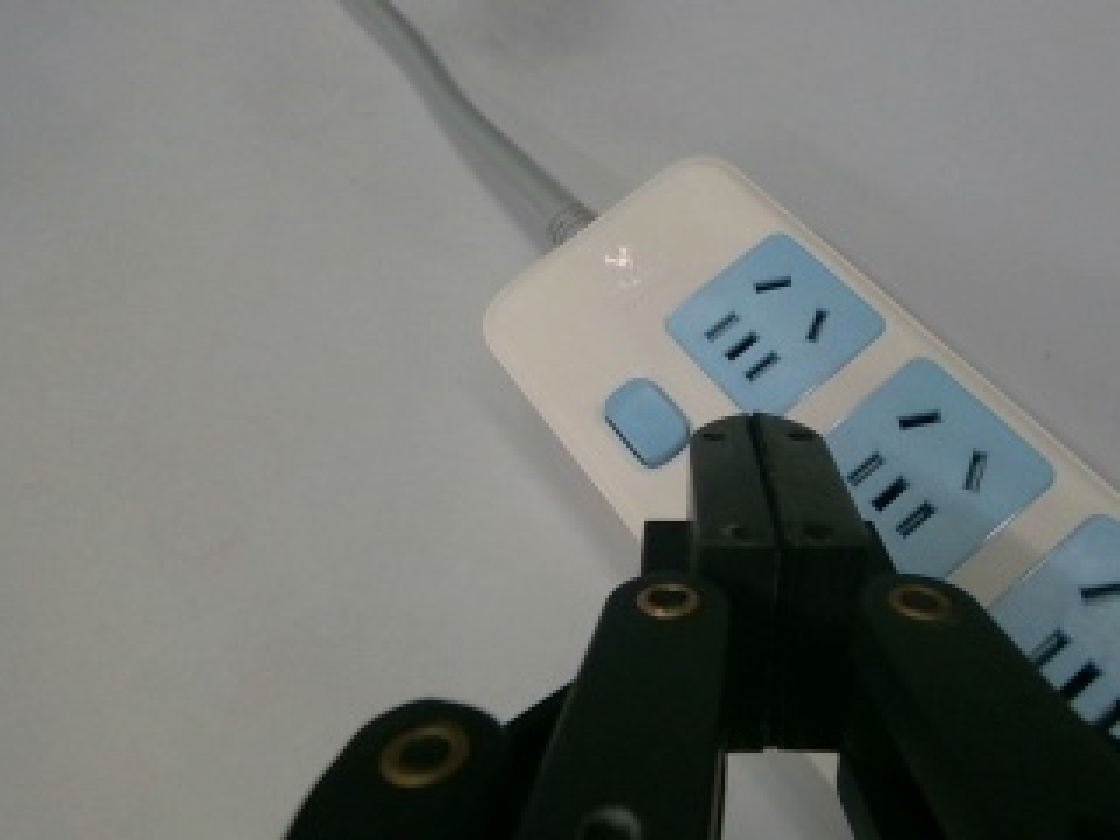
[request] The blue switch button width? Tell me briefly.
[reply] Around 1.2 centimeters, I'd say.
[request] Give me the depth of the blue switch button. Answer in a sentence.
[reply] It's roughly 15.3 centimeters from the lens.
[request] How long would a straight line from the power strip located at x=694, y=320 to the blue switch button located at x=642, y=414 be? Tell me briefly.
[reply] About 2.4 centimeters, straight-line.
